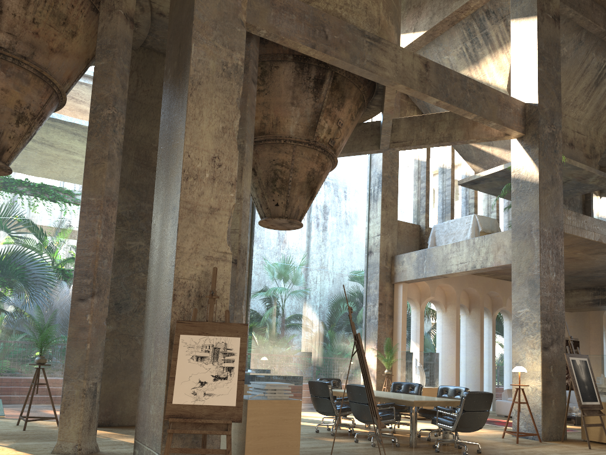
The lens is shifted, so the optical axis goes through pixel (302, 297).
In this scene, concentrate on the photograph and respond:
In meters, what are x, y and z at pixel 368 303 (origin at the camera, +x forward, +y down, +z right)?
(13.67, 0.13, 1.72)

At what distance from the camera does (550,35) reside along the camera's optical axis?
10187 mm

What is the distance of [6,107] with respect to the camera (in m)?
6.82

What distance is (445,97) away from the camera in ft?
29.2

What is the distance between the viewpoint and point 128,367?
8727 millimetres

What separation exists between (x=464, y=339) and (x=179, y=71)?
4973cm

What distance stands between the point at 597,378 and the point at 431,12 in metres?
34.8

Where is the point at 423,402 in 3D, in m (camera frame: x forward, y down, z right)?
(7.72, 1.55, 1.79)

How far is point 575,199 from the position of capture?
60.3 feet

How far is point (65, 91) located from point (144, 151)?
1519 millimetres

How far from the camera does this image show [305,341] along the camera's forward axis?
5521 cm

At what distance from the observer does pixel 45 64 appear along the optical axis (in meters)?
6.98

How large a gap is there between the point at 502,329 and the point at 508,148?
5098cm

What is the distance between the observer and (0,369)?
35.0 meters

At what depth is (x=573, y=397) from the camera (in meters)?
14.6

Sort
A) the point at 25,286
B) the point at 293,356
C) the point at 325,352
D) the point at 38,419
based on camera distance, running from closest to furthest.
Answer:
the point at 38,419
the point at 25,286
the point at 293,356
the point at 325,352

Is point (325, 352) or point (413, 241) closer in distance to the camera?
point (413, 241)

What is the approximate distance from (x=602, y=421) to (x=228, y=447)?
7140mm

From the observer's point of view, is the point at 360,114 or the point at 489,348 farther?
the point at 489,348

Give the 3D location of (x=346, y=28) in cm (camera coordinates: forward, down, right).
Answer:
(791, -410, 66)

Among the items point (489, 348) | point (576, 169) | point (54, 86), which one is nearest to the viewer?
point (54, 86)

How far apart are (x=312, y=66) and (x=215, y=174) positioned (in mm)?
3843
